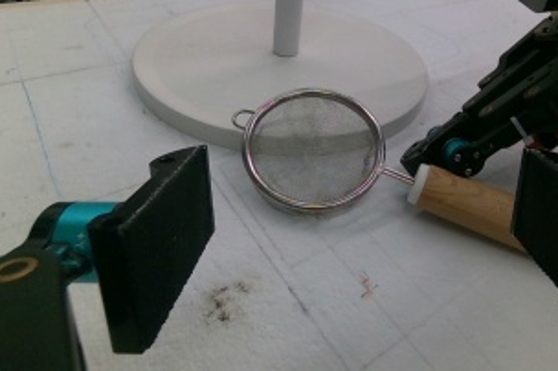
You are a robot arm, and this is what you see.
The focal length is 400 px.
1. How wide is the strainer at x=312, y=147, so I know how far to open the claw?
Probably around 7.3 centimeters.
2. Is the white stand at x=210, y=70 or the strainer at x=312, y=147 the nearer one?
It's the strainer.
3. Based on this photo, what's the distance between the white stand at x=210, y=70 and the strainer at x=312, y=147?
Roughly 9.9 centimeters in a straight line.
